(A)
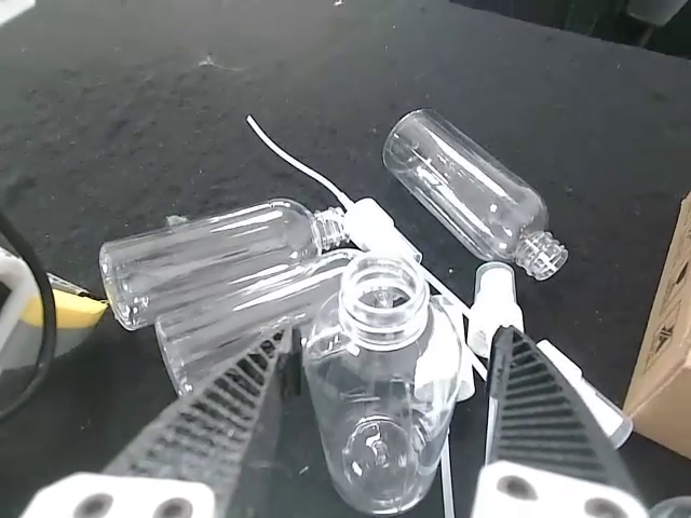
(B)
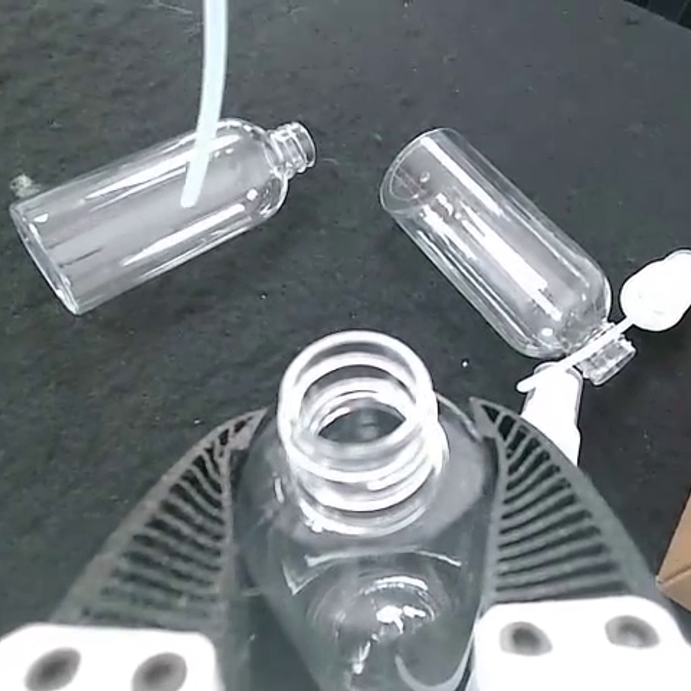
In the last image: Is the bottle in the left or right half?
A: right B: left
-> B
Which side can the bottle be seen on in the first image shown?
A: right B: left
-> A
